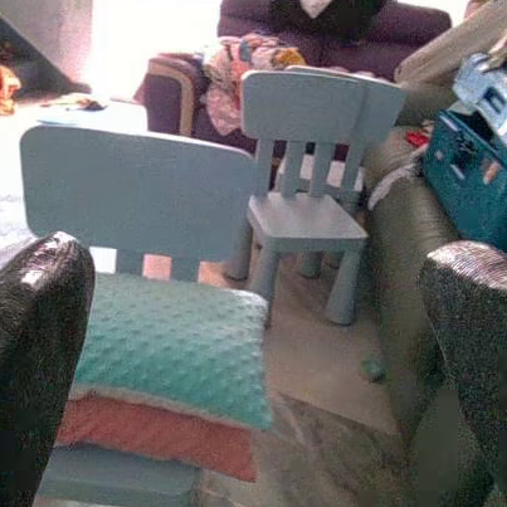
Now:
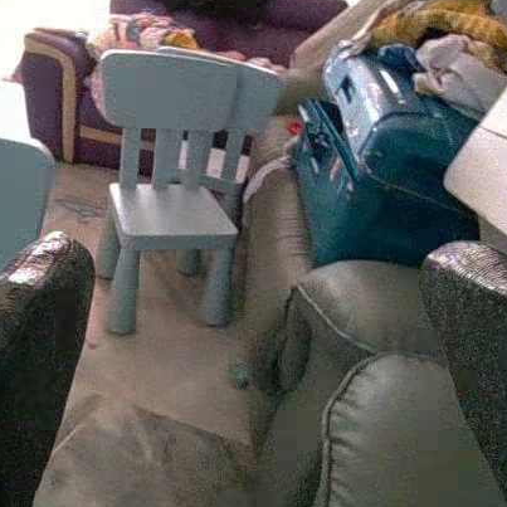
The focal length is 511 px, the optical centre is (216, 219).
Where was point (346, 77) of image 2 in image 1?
[489, 88]
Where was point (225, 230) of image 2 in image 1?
[356, 234]
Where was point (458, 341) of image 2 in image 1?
on the gripper
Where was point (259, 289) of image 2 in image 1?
[409, 285]
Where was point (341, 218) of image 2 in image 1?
[504, 216]
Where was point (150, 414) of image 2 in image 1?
[295, 401]
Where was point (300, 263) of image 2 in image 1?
hidden
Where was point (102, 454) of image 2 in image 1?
[259, 433]
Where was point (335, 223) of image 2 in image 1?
[497, 221]
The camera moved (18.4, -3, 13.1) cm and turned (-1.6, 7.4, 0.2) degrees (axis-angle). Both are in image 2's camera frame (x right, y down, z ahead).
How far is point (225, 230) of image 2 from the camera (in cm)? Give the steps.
In image 1: (356, 234)
Lens distortion: small
Corrected for the turn = (356, 234) rotated by (1.6, -7.4, -0.2) degrees = (287, 219)
Disparity in x = 287 - 225 = 62 px
Pixels from centre = 287 - 216 = 71 px
Depth = (focal length * move right - pixels from centre * move ahead) / disparity = (511 * 18.4 - 71 * 13.1) / 62 = (9402.4 - 930.1) / 62 = 8472.3 / 62 = 136.6 cm
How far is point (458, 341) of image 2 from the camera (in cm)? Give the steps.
In image 1: it moves with the camera, so can't triangulate
Depth by eye ≈ 9.1 cm
